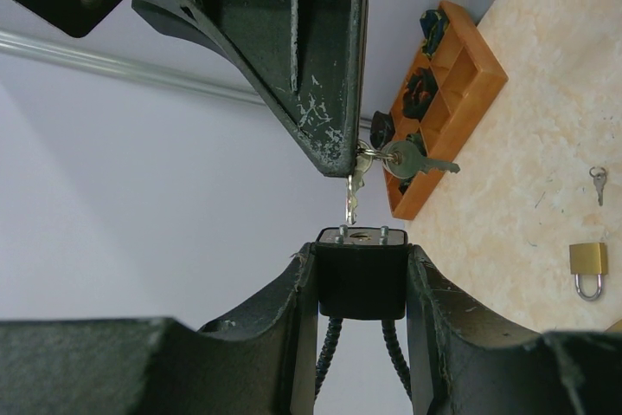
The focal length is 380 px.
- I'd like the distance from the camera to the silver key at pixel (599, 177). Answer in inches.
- 15.1 in
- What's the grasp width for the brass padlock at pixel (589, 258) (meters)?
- 0.034 m
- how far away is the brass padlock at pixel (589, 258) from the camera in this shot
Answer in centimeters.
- 37.0 cm
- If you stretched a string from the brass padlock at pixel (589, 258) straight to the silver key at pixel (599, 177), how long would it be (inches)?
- 3.4 in
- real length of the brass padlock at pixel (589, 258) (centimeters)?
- 5.8 cm
